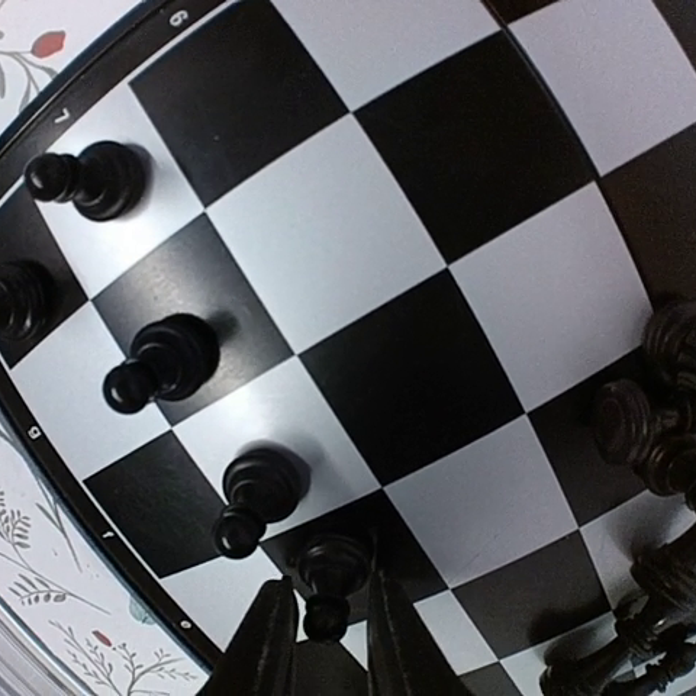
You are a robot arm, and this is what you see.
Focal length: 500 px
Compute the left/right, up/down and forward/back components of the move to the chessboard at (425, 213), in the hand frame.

right 0.6 inches, then up 2.9 inches, then forward 0.8 inches

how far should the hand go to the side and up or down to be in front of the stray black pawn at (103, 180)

left 1.6 inches, then up 3.2 inches

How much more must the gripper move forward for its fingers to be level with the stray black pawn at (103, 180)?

0.8 inches

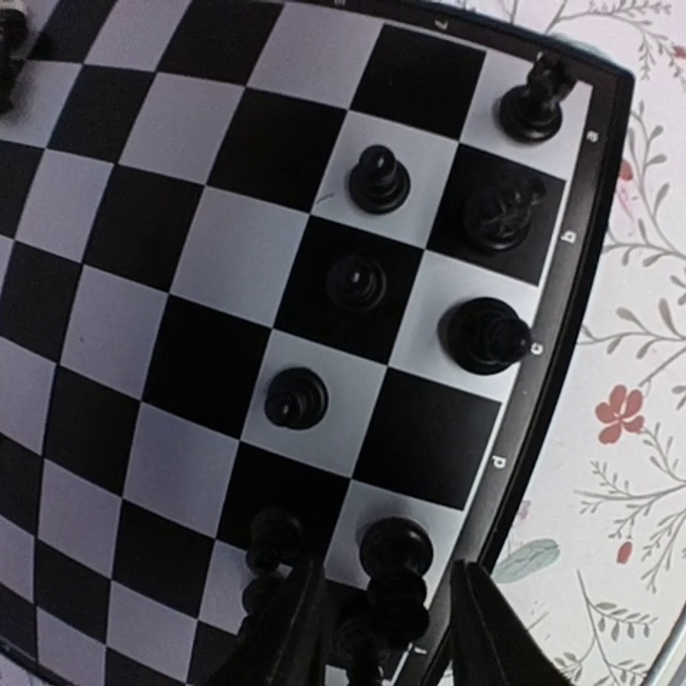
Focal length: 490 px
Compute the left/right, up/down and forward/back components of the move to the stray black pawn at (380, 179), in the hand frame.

left 0.1 inches, then up 2.9 inches, then forward 1.9 inches

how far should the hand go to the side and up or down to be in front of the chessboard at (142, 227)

left 2.8 inches, then up 2.4 inches

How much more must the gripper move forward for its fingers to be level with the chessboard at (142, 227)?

2.5 inches

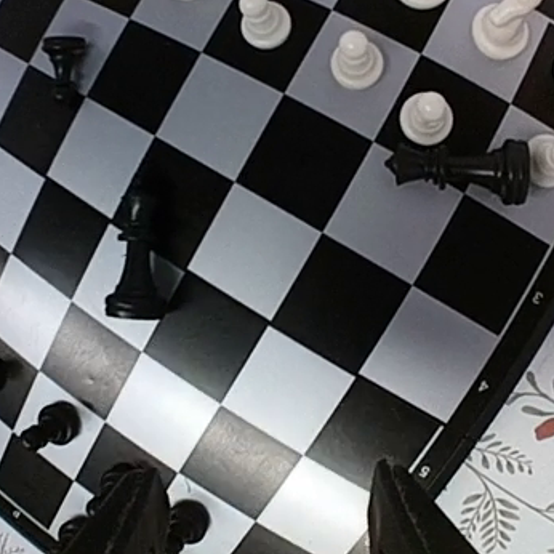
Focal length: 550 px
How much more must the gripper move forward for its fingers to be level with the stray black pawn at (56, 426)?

2.6 inches

